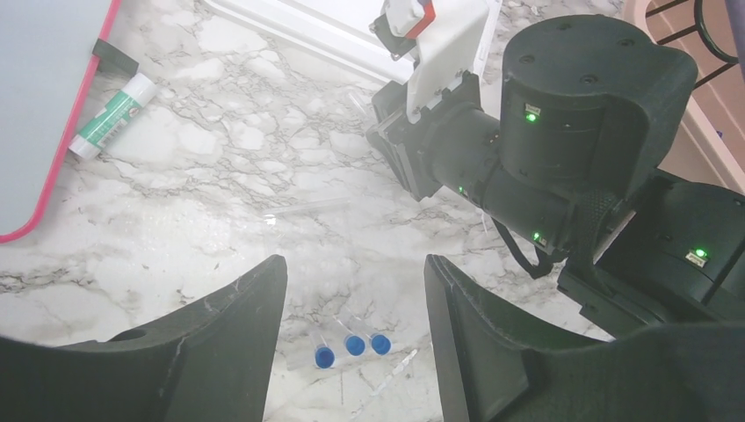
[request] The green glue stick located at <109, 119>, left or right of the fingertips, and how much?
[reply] 202 millimeters to the left or so.
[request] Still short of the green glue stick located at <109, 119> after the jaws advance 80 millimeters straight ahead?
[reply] Yes
